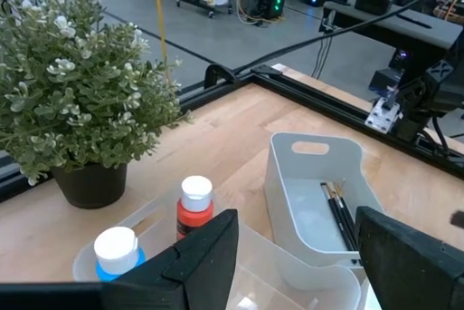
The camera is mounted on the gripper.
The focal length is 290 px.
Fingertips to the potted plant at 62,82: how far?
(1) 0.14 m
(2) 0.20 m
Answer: (2) 0.20 m
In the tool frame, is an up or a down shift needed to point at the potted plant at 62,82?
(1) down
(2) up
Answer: (2) up
